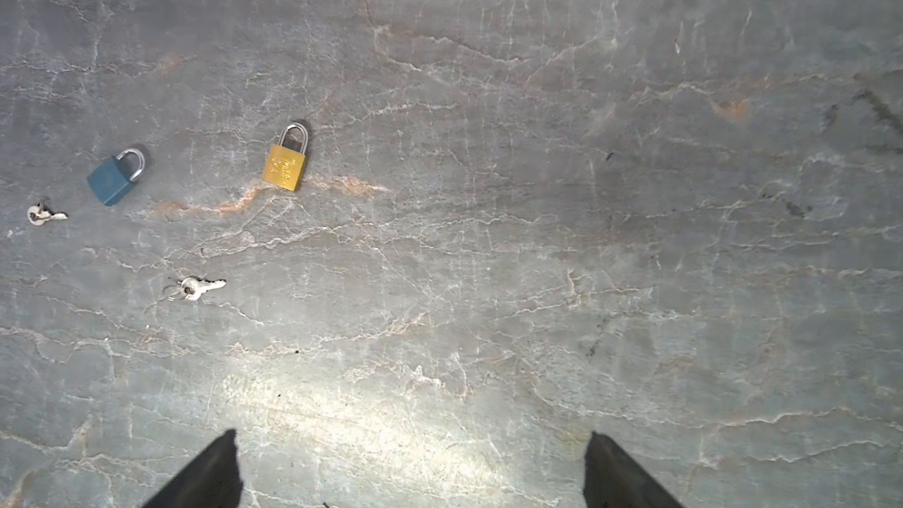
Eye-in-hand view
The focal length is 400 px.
Which image direction, left or right, takes a centred tool away from the blue padlock at pixel (111, 184)? Answer in JSON.
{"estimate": "right"}

Does a push to the left in the image carry the blue padlock at pixel (111, 184) away from or toward the brass padlock at pixel (284, 162)? Answer in JSON.
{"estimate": "away from"}

If the brass padlock at pixel (284, 162) swapped spots with whatever lies at the centre of the frame, would the brass padlock at pixel (284, 162) head left or right? Answer in JSON.
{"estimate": "right"}

